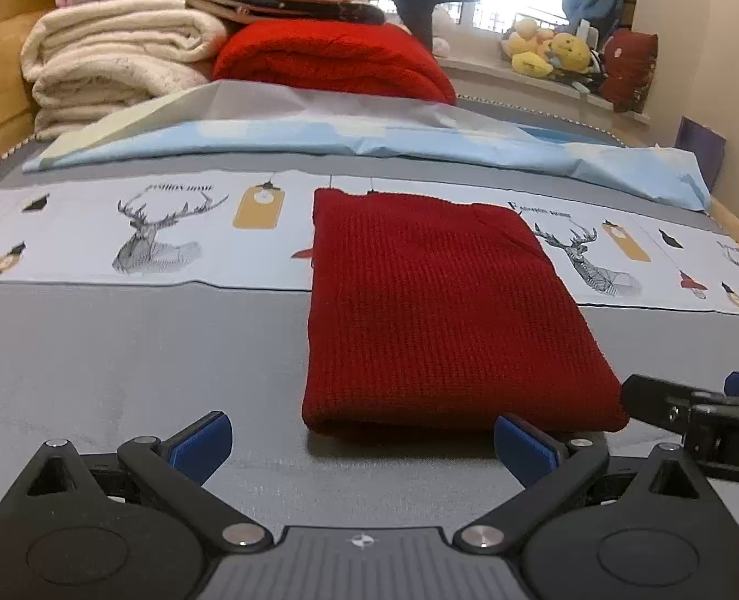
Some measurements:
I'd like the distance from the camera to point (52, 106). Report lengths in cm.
The depth is 76.9cm.
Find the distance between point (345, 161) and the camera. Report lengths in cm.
Around 75.0cm.
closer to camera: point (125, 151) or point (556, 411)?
Point (556, 411), I think.
